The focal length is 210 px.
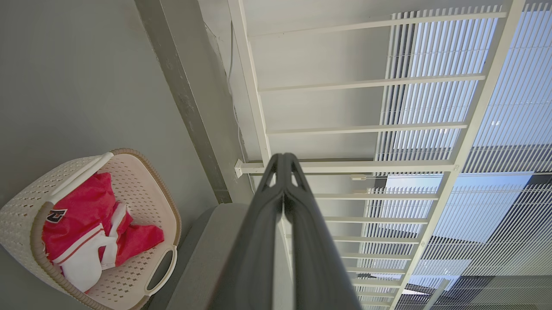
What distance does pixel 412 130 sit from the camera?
930 millimetres

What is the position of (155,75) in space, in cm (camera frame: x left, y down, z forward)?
(37.0, -22.5, 64.2)

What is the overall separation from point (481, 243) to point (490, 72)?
128.7 centimetres

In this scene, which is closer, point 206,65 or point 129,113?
point 129,113

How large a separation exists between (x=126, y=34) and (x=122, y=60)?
7.5 cm

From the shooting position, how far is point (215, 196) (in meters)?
0.99

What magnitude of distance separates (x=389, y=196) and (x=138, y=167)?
1135mm

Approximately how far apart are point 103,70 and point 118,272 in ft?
1.51

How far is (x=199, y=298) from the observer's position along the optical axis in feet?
1.68

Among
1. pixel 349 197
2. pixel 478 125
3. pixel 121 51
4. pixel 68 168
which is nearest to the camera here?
pixel 68 168

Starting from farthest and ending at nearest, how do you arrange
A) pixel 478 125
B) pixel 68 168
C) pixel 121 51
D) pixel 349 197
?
1. pixel 349 197
2. pixel 478 125
3. pixel 121 51
4. pixel 68 168

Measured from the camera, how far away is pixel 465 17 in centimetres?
67.0

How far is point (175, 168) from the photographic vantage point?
28.48 inches

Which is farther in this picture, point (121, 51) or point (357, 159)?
point (357, 159)

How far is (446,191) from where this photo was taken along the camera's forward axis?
94.1 centimetres

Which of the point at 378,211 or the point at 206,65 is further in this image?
the point at 378,211

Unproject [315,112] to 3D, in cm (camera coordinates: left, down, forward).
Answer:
(-21.1, -19.1, 110.8)

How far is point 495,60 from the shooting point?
66.0 centimetres

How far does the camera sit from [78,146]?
1.392ft

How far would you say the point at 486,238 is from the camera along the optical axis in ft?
4.27

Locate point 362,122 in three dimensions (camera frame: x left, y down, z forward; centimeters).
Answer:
(-45.4, -13.6, 109.6)

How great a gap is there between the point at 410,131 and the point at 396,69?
29.3 cm

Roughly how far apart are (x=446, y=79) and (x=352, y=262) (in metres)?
1.26
